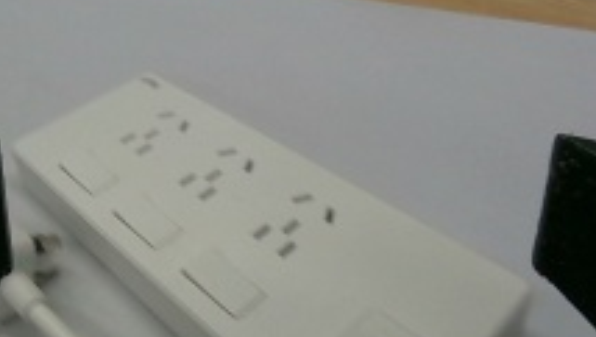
please estimate depth for the spot at [135, 62]
Answer:
I'd estimate 14.7 in.
I'm checking: the spot at [171, 268] further than 10 in from the camera?
Answer:
No.
Say which is nearer to the lens: the spot at [580, 15] or the spot at [491, 246].
Answer:
Going with the spot at [491, 246].
Please verify whether the lens is less than 6 in from the spot at [151, 126].
Answer:
No.
